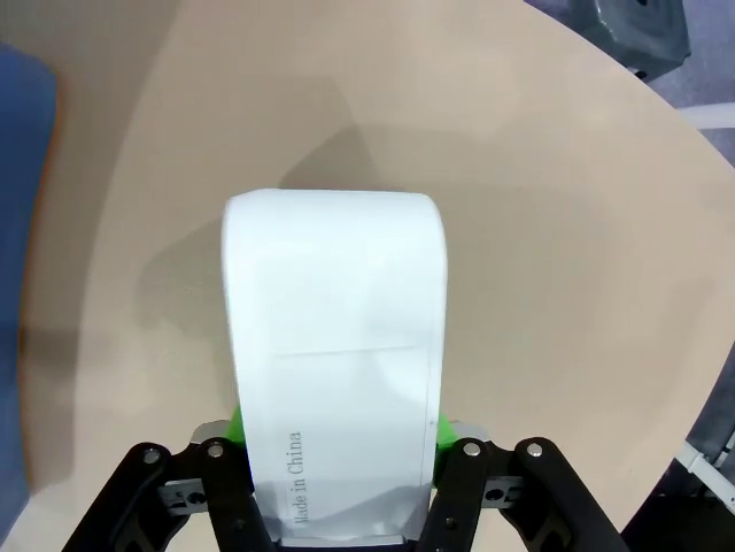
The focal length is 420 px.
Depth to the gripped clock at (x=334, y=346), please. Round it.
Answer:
3 inches.
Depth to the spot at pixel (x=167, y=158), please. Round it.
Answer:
6 inches.
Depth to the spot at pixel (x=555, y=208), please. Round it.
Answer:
6 inches.
